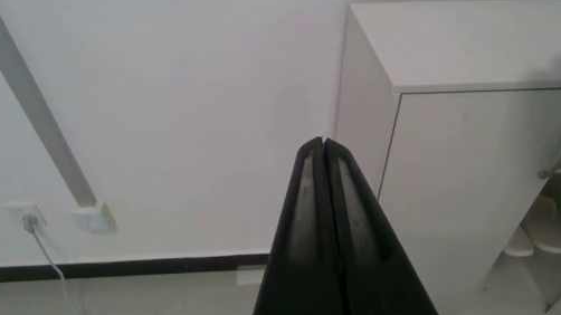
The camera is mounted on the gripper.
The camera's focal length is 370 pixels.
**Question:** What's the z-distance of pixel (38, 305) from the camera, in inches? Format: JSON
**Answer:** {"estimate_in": 39.1}

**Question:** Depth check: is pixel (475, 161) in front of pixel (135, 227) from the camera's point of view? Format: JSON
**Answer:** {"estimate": true}

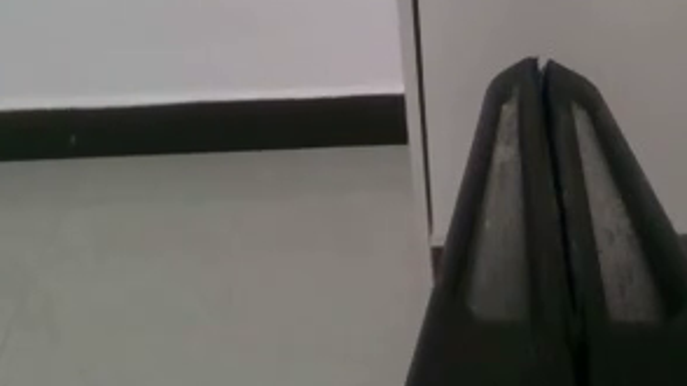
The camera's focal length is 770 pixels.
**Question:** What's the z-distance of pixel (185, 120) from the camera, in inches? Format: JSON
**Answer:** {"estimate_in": 34.0}

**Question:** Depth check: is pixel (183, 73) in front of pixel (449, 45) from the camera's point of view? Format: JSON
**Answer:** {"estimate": false}

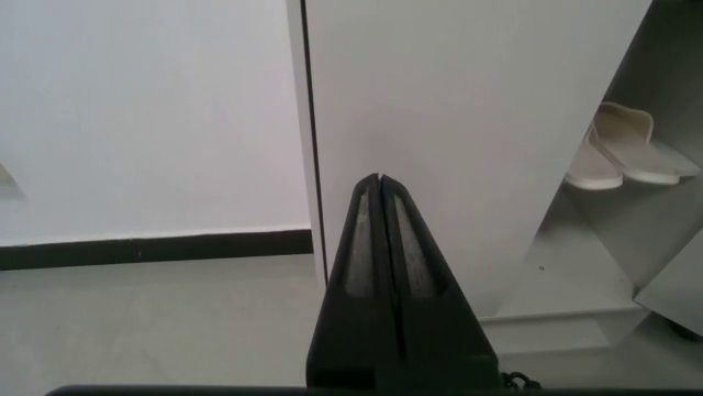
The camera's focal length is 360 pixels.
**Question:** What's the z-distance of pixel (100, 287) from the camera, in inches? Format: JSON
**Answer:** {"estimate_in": 28.2}

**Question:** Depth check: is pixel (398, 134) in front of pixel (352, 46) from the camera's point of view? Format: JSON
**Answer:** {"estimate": false}

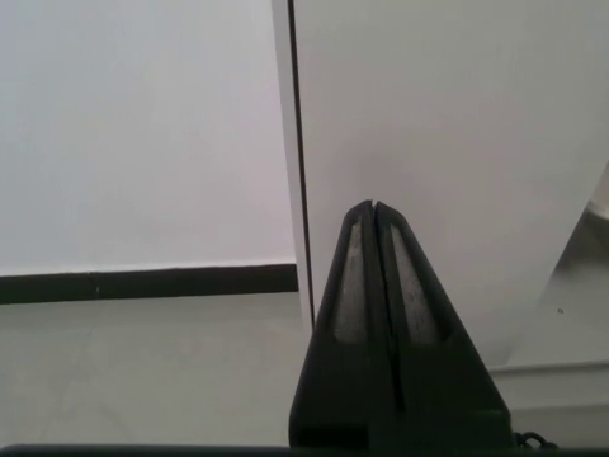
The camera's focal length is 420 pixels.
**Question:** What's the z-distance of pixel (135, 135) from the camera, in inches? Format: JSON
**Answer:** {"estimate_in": 23.0}

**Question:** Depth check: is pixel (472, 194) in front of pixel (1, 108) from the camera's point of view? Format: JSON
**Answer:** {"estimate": true}

